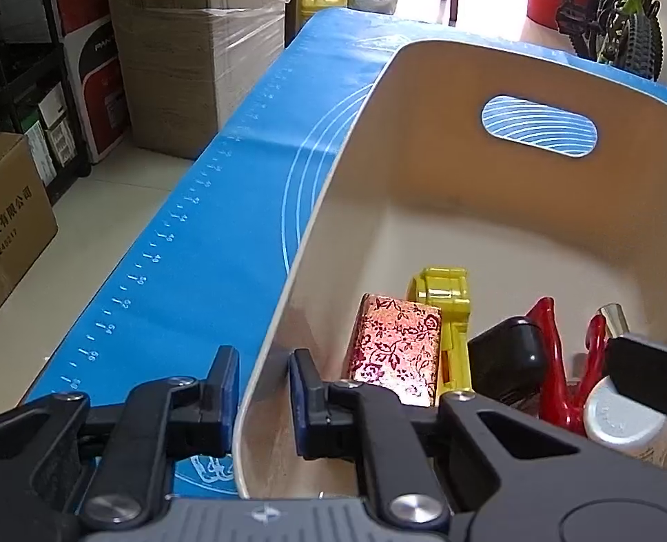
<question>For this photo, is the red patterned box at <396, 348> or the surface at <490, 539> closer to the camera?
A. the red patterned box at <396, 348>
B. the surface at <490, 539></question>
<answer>B</answer>
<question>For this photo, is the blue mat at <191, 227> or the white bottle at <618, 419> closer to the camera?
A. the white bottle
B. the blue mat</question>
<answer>A</answer>
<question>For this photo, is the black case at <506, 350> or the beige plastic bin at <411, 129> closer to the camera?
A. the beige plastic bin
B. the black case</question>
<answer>B</answer>
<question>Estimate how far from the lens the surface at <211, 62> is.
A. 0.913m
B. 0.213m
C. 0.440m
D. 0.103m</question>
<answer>A</answer>
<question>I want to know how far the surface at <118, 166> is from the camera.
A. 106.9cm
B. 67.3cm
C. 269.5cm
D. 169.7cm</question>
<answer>A</answer>
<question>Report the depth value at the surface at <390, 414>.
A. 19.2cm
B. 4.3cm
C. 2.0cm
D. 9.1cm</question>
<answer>D</answer>
